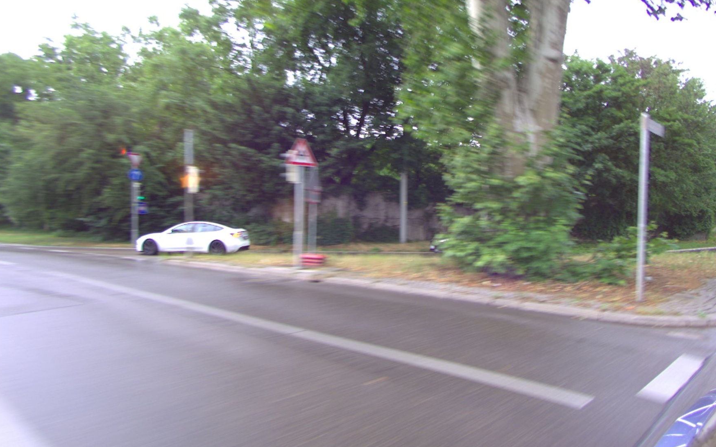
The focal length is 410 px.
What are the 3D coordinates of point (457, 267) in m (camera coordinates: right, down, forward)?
(2.36, 1.01, 9.61)

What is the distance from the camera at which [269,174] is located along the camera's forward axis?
19.3 metres

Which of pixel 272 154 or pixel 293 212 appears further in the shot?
pixel 293 212

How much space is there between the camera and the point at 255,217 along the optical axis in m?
25.6

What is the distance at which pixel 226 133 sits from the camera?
63.7 feet

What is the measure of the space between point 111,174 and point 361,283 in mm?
18608

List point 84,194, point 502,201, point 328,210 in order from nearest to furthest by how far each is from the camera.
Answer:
point 502,201 < point 328,210 < point 84,194

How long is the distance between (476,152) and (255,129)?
14.2m

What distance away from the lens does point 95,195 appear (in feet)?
74.4

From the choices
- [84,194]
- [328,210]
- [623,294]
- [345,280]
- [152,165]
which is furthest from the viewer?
[152,165]

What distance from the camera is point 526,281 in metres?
8.33

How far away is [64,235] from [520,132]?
2950 cm

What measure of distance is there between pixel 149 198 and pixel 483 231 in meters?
21.1

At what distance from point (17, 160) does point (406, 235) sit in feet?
76.2

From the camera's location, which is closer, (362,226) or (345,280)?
(345,280)

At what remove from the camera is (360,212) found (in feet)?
74.8

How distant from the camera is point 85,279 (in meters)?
9.99

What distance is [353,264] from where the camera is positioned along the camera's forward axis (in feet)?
38.7

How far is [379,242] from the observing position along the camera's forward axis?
73.5ft

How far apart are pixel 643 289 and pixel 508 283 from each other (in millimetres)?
2441

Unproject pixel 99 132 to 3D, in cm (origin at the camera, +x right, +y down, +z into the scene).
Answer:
(-1421, -485, 2256)

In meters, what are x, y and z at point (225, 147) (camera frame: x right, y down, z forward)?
(-6.58, -3.61, 20.25)
